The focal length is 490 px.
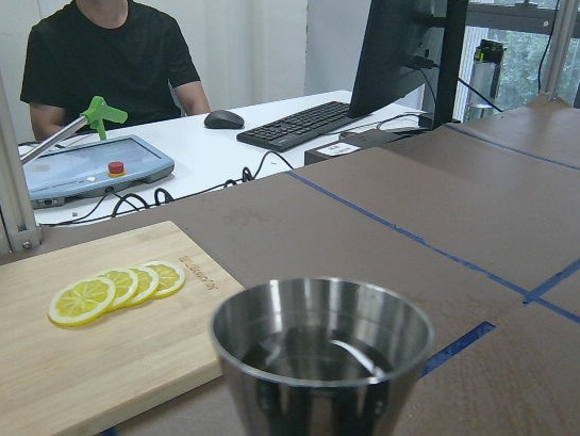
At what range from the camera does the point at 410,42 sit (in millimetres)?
1015

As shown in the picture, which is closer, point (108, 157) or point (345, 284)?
point (345, 284)

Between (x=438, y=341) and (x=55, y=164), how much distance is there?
2.729 ft

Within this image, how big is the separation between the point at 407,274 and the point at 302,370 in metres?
0.410

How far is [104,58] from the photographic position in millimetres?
1423

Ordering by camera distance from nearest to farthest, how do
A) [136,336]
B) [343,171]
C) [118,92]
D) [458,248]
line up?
1. [136,336]
2. [458,248]
3. [343,171]
4. [118,92]

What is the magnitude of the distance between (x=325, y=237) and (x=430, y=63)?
26.90 inches

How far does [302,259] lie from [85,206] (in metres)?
0.501

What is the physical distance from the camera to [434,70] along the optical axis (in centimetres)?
114.7

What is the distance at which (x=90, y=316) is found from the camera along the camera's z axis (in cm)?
41.2

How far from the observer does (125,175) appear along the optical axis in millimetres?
929

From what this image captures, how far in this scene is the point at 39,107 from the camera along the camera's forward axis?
139.8cm

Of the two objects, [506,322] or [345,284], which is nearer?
[345,284]

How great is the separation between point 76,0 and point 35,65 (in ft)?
0.744

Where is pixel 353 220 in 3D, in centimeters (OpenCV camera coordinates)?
(8.2, 0.3, 63.7)

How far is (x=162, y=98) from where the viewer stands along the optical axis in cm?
153.7

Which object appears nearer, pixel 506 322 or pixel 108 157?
pixel 506 322

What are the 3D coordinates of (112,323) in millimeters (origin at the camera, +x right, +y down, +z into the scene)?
(-150, 89, 414)

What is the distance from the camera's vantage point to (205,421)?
350mm

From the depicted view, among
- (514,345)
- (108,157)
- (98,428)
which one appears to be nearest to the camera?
(98,428)

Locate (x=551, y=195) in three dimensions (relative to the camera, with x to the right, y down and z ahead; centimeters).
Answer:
(37.5, -3.2, 72.3)

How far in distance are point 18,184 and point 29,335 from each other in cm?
18.6

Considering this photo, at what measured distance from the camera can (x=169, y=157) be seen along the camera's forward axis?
1.017 metres
